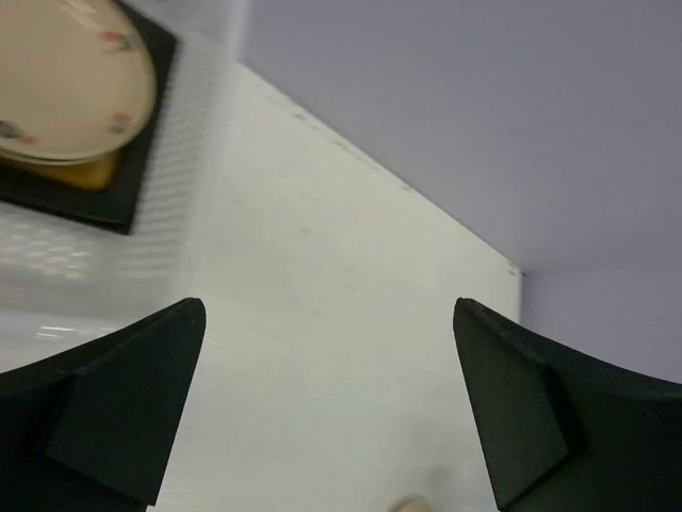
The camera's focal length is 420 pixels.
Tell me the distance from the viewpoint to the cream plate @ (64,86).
29.9 centimeters.
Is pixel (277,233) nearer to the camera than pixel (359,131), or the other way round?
Pixel (277,233) is closer to the camera.
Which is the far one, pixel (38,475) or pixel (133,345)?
Pixel (133,345) lies farther out.
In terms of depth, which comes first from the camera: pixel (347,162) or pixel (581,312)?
Pixel (347,162) is in front.
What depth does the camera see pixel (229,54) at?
About 35.7 centimeters.
